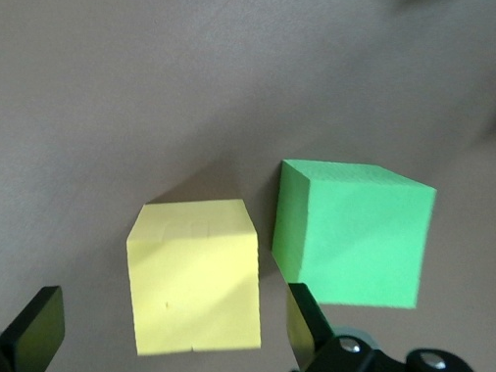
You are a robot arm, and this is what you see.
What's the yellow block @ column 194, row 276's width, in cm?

approximately 6.2 cm

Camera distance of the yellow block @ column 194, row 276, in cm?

approximately 18.2 cm

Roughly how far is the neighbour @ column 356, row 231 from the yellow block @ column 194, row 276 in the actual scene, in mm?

approximately 80 mm

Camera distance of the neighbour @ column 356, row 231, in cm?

approximately 18.0 cm

